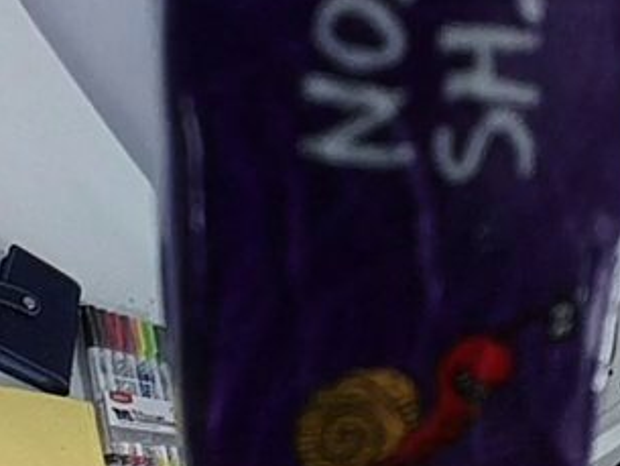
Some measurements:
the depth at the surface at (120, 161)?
75.6 cm

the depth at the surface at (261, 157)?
5.0 cm

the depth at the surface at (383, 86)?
4.9 cm

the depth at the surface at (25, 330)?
48.9 cm

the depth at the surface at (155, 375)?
57.6 cm

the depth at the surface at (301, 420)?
5.6 cm

